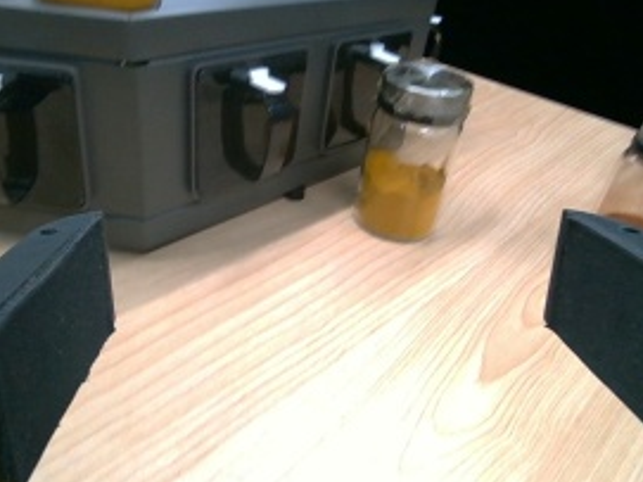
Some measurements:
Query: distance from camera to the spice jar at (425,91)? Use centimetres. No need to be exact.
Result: 30
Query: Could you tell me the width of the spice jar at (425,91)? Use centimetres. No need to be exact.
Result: 5
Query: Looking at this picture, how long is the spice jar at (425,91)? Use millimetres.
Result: 119
